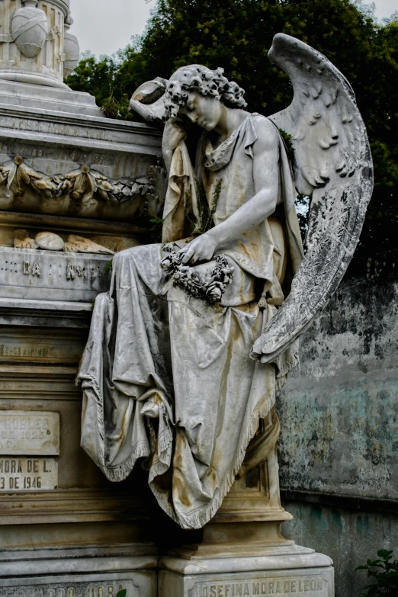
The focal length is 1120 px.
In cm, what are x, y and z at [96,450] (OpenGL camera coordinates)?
(-60, -89, -655)

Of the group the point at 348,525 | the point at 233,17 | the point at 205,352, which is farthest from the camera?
the point at 233,17

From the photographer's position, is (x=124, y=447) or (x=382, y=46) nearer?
(x=124, y=447)

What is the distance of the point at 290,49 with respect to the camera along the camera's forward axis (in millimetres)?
7078

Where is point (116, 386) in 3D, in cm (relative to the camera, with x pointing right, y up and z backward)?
(-49, -52, -662)

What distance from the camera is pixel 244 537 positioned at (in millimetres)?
6766

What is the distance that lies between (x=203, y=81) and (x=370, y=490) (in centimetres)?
665

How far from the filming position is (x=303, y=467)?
1362 centimetres

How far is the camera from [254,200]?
6801 mm

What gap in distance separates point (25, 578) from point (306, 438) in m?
7.56

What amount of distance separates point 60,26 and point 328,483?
23.1 ft

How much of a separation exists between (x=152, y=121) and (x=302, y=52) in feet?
3.75

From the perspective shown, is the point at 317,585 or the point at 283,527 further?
the point at 283,527

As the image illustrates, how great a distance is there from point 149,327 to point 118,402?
1.68 feet

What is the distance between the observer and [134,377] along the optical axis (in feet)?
21.6

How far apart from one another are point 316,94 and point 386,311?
551cm

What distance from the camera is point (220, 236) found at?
6742mm

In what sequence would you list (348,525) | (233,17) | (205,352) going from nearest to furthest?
(205,352), (348,525), (233,17)

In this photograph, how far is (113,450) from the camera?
6602 millimetres

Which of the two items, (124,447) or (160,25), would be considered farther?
(160,25)

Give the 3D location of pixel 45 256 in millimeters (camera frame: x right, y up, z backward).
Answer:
(-972, 265, -7078)

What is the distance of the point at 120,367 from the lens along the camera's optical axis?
21.7 feet

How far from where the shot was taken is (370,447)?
12.4 m
